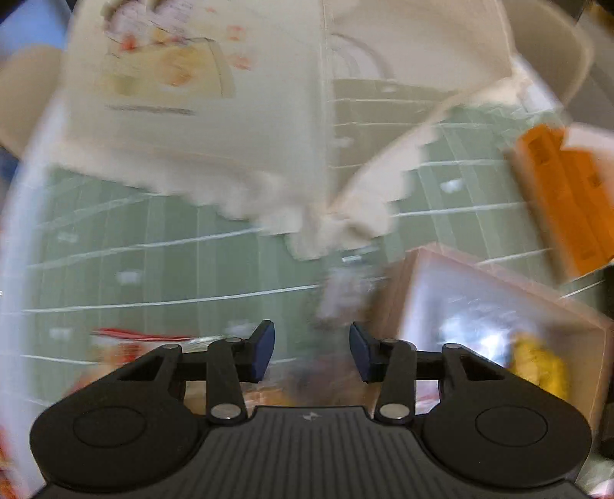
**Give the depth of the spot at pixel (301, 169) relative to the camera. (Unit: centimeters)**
19.8

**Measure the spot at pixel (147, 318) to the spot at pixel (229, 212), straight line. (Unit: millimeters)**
109

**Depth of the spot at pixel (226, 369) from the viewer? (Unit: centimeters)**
7.1

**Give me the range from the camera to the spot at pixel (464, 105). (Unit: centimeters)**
26.7

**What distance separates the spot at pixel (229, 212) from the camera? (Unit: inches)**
8.8

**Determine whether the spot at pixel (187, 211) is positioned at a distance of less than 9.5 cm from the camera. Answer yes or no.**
no

